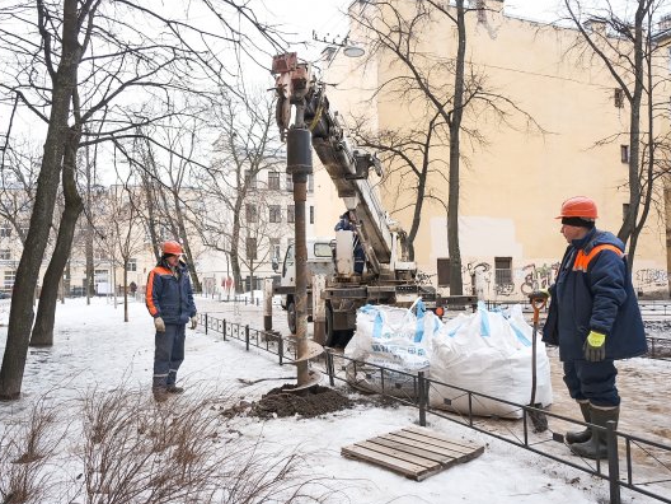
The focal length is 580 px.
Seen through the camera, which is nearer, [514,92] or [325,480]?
[325,480]

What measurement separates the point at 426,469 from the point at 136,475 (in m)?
1.95

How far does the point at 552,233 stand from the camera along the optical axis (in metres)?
29.4

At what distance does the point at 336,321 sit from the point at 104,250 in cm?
1950

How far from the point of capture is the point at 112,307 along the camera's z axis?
2943cm

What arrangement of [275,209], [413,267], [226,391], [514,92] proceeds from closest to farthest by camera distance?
[226,391] → [413,267] → [514,92] → [275,209]

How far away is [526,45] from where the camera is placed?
95.3 ft

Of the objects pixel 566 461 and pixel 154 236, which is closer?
pixel 566 461

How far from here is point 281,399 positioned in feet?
19.9

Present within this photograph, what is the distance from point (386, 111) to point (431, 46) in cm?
383

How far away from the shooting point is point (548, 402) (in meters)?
5.90

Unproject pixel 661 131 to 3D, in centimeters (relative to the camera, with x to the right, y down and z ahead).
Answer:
(1835, -677, 3241)

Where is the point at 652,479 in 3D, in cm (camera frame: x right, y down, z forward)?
(223, 160, 408)

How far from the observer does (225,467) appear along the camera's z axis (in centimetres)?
375

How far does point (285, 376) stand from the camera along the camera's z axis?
804cm

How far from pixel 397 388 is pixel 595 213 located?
10.1 feet

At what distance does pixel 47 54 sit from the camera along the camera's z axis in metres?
7.74

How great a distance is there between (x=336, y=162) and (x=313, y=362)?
3425mm

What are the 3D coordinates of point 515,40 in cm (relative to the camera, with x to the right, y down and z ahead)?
(901, -1061, 2879)

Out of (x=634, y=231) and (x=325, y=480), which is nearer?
(x=325, y=480)

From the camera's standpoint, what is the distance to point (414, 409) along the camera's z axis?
6.09 m

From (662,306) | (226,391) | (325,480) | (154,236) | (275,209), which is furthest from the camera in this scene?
(275,209)

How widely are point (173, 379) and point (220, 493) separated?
3.68 m
